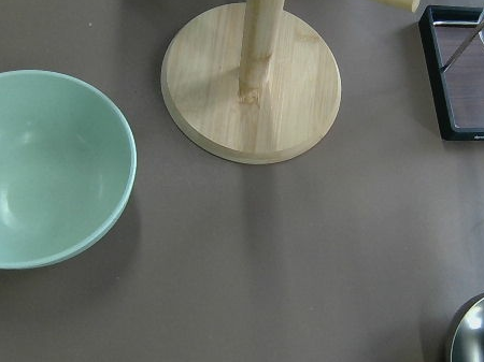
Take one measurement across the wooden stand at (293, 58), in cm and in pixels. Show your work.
True size: about 12.8 cm
Edges: (219, 6), (340, 92)
Size in pixels = sqrt((340 - 219)^2 + (92 - 6)^2) = 148 px
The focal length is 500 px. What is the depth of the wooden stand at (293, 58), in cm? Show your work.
Distance from the camera = focal length * true size / size in pixels = 500 * 12.8 / 148 = 43.2 cm
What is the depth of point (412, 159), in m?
0.42
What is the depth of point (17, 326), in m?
0.33
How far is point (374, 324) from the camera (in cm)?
36.9
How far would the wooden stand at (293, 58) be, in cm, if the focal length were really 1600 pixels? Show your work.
Distance from the camera = focal length * true size / size in pixels = 1600 * 12.8 / 148 = 138.4 cm
